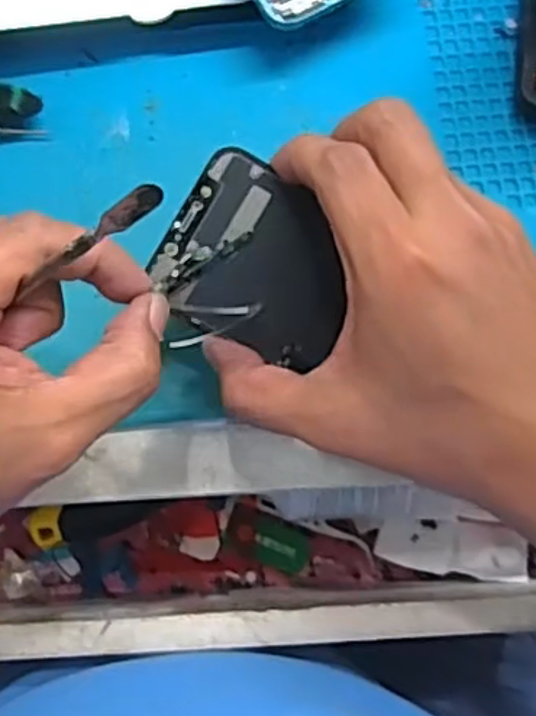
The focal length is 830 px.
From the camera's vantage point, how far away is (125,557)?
17.94 inches

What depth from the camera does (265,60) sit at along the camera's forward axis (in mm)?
404

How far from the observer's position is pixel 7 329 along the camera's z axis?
10.51 inches

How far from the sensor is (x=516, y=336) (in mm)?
282

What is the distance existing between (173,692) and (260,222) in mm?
202

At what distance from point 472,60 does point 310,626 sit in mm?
280

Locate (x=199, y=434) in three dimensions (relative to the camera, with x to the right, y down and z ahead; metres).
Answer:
(-0.032, 0.033, 0.374)

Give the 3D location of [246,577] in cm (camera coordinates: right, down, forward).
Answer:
(-1.4, 11.8, 46.3)

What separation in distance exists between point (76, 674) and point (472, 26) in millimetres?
364

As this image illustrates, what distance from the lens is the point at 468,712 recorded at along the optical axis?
0.510m

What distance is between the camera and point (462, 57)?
422 millimetres

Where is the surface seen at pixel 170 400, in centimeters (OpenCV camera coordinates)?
(-4.5, 1.9, 36.9)

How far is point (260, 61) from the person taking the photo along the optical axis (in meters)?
0.404

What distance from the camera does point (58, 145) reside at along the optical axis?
1.265 ft

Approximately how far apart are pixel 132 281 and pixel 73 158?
13.9 centimetres

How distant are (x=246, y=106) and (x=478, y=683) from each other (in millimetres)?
354

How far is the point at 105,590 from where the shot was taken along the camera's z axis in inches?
17.71

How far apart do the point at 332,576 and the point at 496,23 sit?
0.978 feet
